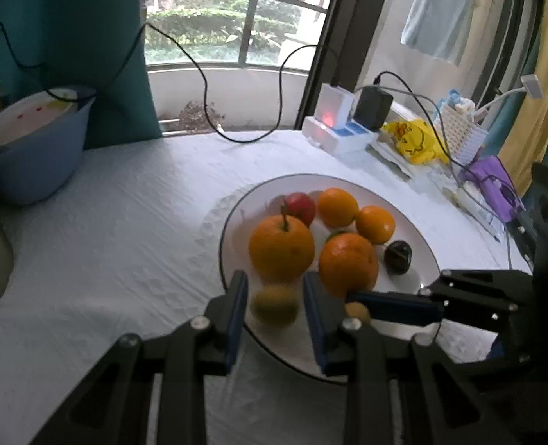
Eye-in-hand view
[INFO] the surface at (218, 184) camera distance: 0.22 m
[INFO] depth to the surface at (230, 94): 1.54 m
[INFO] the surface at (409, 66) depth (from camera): 1.30 m
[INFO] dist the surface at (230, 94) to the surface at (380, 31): 1.42 m
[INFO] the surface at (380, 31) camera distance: 1.40 m
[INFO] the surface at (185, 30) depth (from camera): 1.15 m
